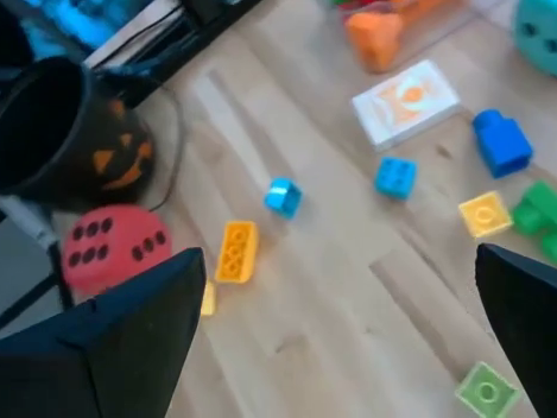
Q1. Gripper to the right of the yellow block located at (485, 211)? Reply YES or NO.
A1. NO

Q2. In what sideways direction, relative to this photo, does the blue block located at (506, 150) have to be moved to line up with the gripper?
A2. left

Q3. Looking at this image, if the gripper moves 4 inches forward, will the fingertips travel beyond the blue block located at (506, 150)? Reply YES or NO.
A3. NO

